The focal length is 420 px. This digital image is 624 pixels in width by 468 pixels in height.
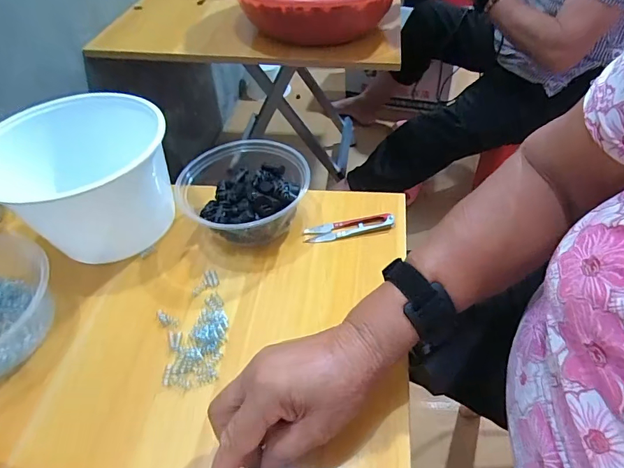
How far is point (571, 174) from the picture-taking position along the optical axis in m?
0.276

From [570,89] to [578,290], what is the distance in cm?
76.9

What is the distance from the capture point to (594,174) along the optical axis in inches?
10.40

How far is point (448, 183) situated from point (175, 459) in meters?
0.991

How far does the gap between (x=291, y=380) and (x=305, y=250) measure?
187 mm

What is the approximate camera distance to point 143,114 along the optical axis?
458mm

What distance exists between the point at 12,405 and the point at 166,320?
0.422 feet

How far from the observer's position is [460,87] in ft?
4.169

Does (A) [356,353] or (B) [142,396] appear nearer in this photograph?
(A) [356,353]

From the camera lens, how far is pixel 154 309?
428 mm

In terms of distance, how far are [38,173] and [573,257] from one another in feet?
1.437

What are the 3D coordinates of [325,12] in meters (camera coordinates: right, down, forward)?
(0.025, -0.369, 0.685)

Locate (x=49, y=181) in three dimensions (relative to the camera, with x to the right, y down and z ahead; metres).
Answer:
(-0.228, -0.048, 0.404)

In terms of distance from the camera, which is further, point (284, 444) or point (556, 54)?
point (556, 54)

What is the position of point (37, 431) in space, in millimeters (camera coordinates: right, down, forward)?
(-210, 153, 367)

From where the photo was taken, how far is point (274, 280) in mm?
437

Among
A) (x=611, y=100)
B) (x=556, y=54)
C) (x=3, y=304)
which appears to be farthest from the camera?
(x=556, y=54)

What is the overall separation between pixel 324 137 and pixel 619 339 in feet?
4.094

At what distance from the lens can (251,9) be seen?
0.714 metres

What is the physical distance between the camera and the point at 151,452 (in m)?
0.347

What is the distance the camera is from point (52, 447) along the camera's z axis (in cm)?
35.7

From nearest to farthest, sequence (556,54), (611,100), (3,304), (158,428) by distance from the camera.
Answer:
(611,100), (158,428), (3,304), (556,54)

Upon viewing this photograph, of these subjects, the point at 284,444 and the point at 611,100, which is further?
the point at 284,444
